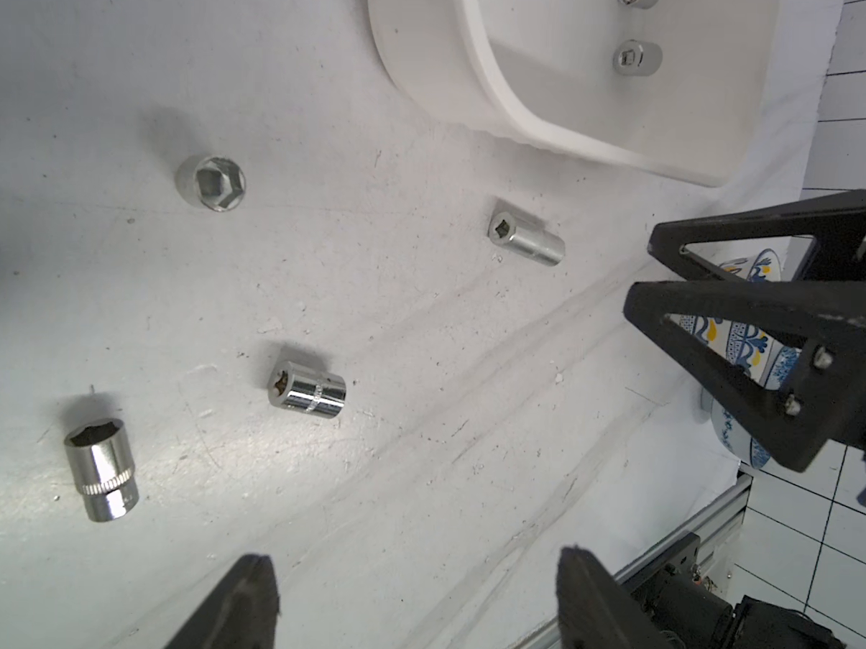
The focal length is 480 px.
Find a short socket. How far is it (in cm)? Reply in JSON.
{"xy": [99, 445], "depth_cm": 14.2}
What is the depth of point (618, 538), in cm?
44.8
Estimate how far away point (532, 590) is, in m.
0.361
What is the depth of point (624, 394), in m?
0.397
